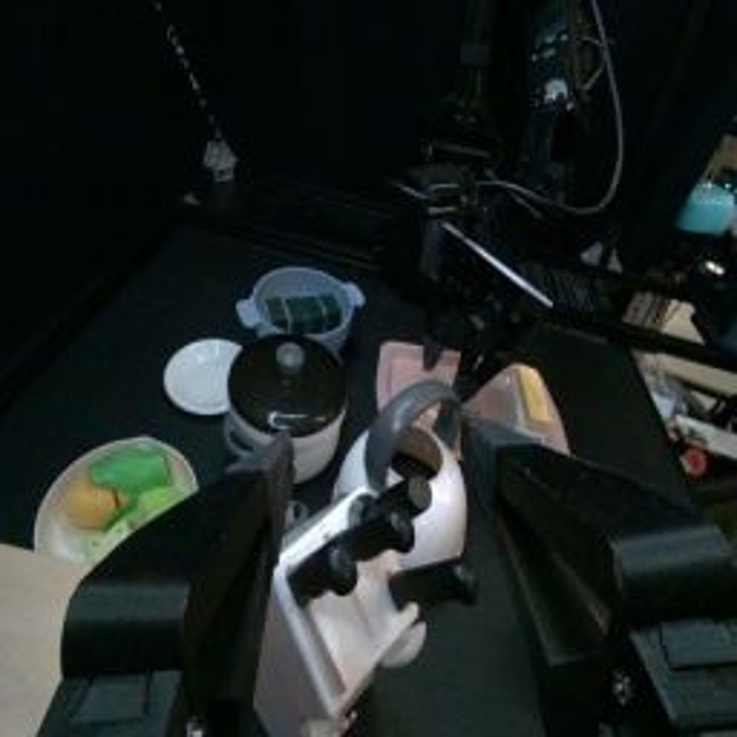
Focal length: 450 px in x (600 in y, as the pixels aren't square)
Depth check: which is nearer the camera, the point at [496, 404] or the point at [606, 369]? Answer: the point at [496, 404]
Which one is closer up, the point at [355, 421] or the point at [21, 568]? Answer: The point at [21, 568] is the nearer one.
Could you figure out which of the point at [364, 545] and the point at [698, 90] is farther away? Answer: The point at [698, 90] is the more distant one.
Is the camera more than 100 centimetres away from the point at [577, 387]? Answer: no
